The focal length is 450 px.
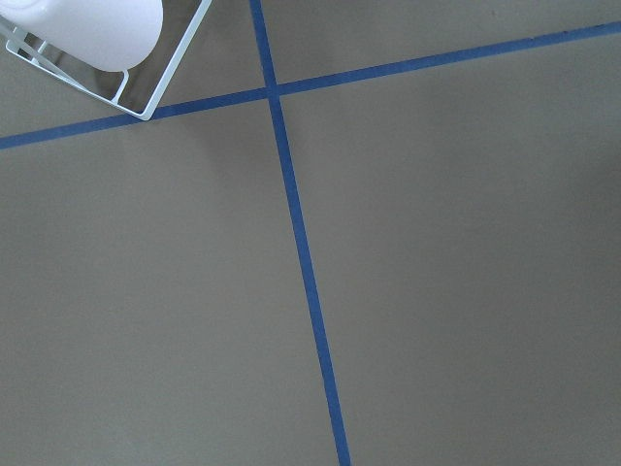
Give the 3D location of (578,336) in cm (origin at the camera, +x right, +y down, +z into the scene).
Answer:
(23.2, 8.7, 39.0)

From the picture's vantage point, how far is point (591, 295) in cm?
39.2

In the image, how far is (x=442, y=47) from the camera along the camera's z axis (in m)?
0.398

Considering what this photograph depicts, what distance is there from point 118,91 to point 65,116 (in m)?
0.054

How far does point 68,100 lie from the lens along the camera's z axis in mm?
392

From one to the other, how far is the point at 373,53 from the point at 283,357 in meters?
0.276

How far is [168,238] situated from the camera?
389 millimetres

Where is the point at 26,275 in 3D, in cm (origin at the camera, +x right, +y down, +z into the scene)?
(-24.4, 3.4, 38.6)

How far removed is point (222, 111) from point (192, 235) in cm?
11.1

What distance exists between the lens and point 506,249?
0.392m

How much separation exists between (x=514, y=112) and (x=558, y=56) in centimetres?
6.4

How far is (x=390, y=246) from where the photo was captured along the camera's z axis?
1.283ft

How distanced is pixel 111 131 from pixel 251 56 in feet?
0.454

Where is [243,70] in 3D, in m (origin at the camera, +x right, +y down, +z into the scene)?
(-0.059, -0.144, 0.395)

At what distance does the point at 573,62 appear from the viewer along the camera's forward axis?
1.307 ft

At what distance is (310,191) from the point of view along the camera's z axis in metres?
0.392

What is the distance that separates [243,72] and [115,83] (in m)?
0.111

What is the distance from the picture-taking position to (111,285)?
38.7cm
